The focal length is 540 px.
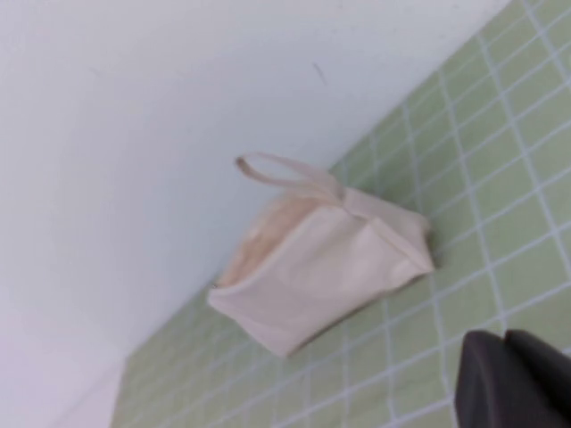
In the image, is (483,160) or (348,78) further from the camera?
(348,78)

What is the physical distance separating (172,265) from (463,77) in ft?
1.568

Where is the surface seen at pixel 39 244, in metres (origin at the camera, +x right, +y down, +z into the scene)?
(-0.344, 0.027, 0.770)

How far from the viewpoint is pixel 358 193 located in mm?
404

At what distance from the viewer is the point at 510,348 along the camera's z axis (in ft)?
0.345

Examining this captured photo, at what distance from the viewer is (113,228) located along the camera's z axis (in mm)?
748

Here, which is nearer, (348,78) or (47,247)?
(348,78)

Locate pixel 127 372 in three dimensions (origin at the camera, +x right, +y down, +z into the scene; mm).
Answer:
(-257, 241, 895)

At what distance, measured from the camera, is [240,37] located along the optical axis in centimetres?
55.8

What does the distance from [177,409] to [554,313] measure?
498 millimetres

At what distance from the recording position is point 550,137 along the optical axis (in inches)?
15.64

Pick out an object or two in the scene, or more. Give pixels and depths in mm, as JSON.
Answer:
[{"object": "pencil case", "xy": [311, 267], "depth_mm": 420}]

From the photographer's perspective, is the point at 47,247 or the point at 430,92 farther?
the point at 47,247

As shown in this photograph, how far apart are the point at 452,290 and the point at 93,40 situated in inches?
16.99

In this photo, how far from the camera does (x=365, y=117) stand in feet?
2.036

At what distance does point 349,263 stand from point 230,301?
0.373ft

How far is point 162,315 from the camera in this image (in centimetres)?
87.7

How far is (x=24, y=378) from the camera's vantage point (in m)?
1.029
